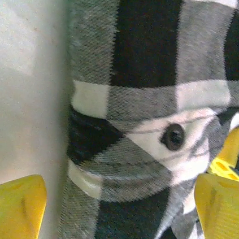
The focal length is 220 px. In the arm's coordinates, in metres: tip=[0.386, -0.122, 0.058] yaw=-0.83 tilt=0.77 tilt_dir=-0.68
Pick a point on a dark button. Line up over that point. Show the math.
Dark button: pixel (173, 136)
Where the gripper would land: (119, 185)
Error right in the image ≈ 0.023 m
Error up in the image ≈ 0.018 m
Image right, in the arm's axes = (cos(yaw), sin(yaw)) = (cos(-0.83), sin(-0.83)) = (0.675, -0.738)
Image up, in the arm's axes = (-sin(yaw), cos(yaw)) = (0.738, 0.675)
Move = error right × image right + error up × image up = 0.023 × (0.675, -0.738) + 0.018 × (0.738, 0.675) = (0.029, -0.005) m
Goal = tip + move = (0.386, -0.122) + (0.029, -0.005) = (0.415, -0.127) m
Distance to move = √(0.029² + (-0.005)²) = 0.029 m
Already lined up (within 0.02 m)? 0.029 ≥ 0.02, so no
